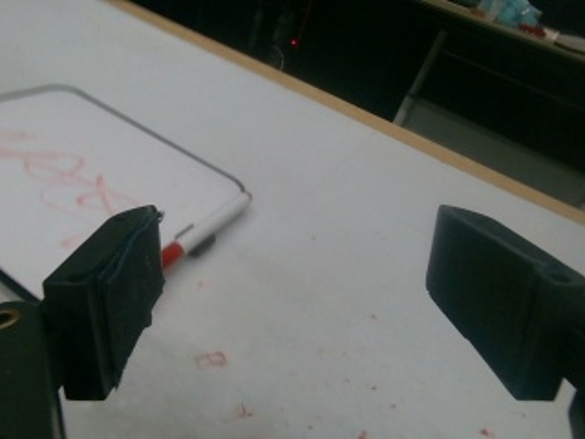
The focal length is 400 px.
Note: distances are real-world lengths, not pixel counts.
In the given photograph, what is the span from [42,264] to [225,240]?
0.100 meters

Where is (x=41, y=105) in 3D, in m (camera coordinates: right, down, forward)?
(-0.190, -0.087, 0.286)

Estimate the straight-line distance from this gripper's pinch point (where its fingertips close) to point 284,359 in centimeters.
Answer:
10.4

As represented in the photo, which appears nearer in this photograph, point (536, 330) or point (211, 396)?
point (536, 330)

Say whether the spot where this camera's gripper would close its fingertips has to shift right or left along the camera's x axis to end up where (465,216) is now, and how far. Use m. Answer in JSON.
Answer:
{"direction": "right", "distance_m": 0.038}

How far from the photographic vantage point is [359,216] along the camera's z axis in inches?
12.30

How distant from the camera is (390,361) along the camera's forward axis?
216 mm

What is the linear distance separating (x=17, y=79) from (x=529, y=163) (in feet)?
5.482

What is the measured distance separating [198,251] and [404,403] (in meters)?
0.135

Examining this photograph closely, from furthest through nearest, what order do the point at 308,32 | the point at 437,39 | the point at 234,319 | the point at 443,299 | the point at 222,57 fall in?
the point at 308,32 → the point at 437,39 → the point at 222,57 → the point at 234,319 → the point at 443,299

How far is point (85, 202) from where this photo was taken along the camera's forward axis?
0.226 metres

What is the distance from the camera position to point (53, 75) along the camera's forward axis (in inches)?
12.85

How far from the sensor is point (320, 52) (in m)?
1.780

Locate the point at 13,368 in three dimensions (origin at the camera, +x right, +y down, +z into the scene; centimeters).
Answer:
(-3.7, 2.0, 5.0)

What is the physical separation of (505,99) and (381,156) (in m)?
1.337

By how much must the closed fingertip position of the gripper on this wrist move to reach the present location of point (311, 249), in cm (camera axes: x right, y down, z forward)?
(1.1, 1.3, 15.2)

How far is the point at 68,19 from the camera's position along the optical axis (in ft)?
1.402

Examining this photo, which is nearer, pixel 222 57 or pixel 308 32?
pixel 222 57

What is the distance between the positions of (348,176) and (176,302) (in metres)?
0.206

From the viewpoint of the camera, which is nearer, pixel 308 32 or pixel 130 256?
pixel 130 256

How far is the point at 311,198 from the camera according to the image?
1.016 feet

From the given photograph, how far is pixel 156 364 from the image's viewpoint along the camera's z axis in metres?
0.171

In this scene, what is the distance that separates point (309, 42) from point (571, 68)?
98.4cm

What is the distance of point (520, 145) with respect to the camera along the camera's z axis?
153.6cm

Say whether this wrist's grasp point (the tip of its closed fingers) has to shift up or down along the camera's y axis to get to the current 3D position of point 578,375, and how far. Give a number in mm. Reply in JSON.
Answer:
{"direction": "down", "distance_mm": 20}

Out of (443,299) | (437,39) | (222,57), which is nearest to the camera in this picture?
(443,299)

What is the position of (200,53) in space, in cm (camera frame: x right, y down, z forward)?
(-11.1, -19.9, 47.0)
